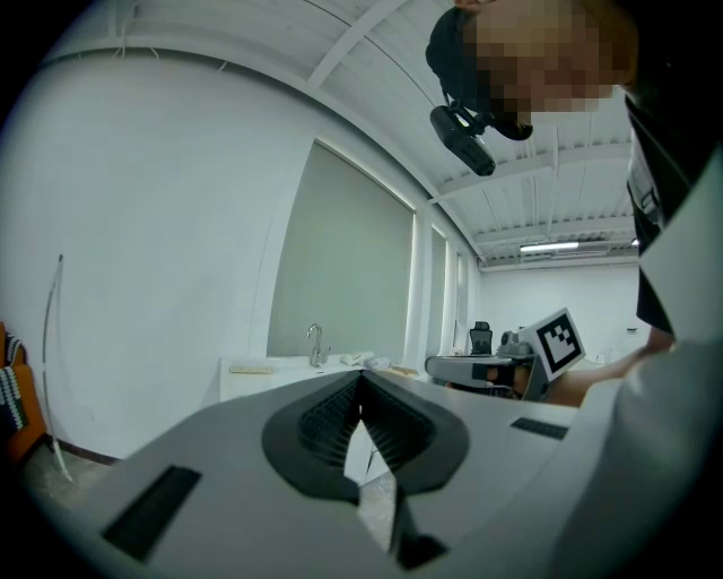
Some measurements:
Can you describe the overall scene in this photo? A fisheye view from a gripper shows a bright room with white walls, a white beamed ceiling and tall covered windows. Along the wall is a white counter with a sink fixture, and an office chair stands farther back. A person wearing a dark cap and dark clothing leans in at the upper right, with their face blurred out.
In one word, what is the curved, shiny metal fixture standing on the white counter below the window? Faucet
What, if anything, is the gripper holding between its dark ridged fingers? The gripper does not appear to be holding anything.
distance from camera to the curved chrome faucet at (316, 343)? 0.95 m
